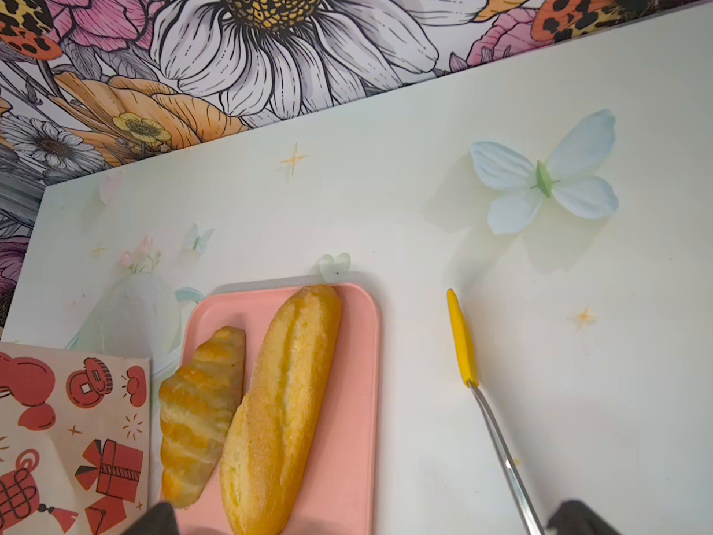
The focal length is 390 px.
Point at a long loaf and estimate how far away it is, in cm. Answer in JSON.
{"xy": [267, 445], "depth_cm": 29.6}
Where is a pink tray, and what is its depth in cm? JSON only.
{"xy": [328, 530], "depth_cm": 30.0}
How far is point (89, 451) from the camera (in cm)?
34.7
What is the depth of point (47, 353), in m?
0.335
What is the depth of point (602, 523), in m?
0.082
